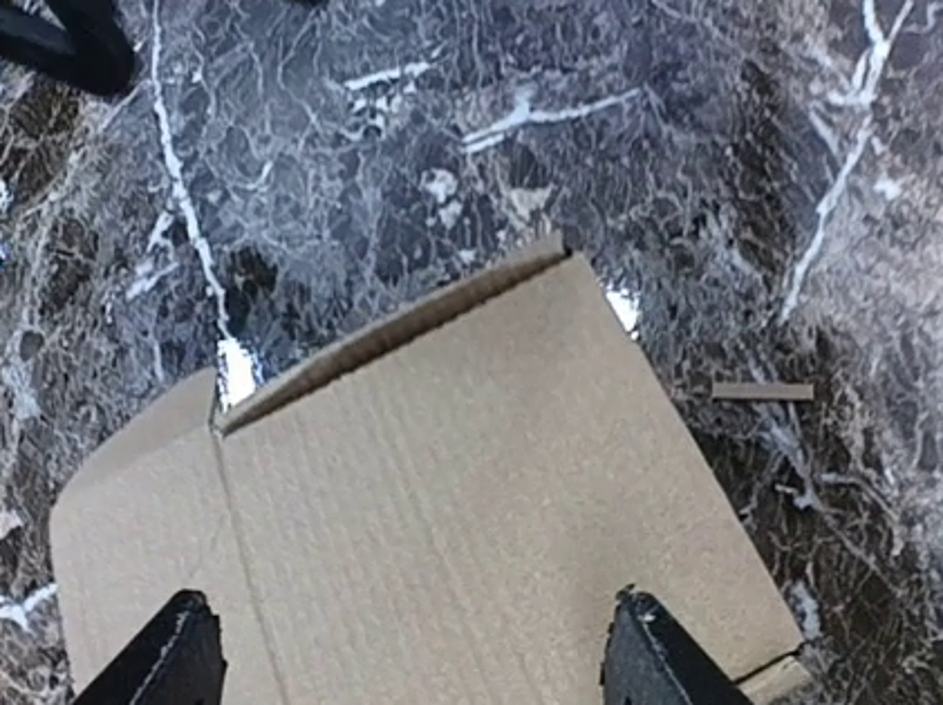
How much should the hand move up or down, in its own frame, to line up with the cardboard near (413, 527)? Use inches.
Go 1.4 inches down.
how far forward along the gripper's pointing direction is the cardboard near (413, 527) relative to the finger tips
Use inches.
Around 2.1 inches to go.
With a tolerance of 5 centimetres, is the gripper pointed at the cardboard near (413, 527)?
yes
